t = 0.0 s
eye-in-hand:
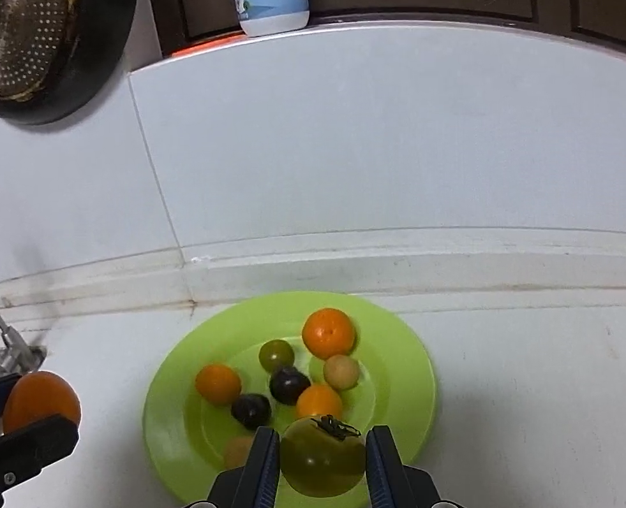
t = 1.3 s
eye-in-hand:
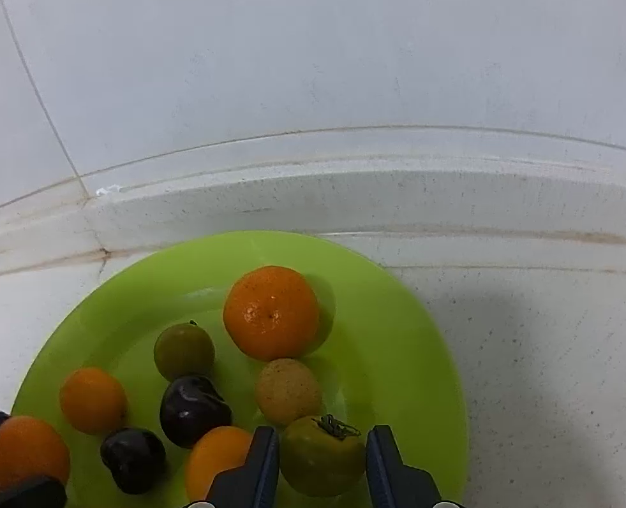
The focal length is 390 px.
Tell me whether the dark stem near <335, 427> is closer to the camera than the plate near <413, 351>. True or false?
true
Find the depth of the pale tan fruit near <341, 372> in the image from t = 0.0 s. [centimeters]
approx. 26.5 cm
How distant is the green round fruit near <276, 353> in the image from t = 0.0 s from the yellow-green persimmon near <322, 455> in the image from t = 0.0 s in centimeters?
approx. 18.1 cm
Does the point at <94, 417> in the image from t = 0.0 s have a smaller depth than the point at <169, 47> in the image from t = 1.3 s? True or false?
false
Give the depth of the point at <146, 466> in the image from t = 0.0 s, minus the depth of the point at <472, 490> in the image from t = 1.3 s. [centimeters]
12.0 cm
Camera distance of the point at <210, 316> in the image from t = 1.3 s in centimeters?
approx. 19.4 cm
